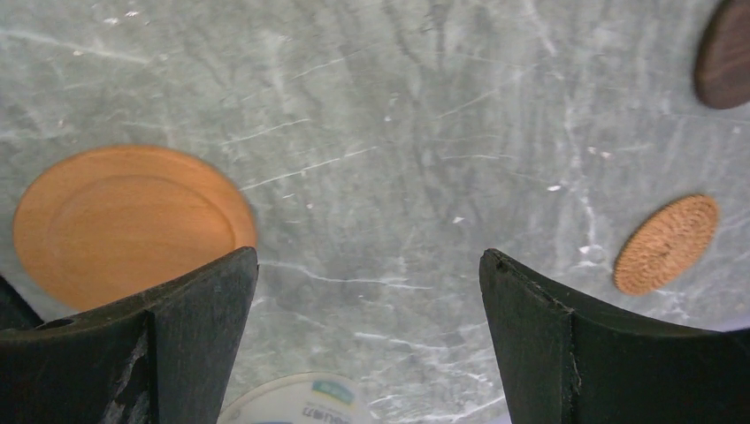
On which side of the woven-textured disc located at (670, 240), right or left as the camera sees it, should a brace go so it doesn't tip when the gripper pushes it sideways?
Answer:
right
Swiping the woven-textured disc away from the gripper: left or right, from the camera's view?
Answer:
right
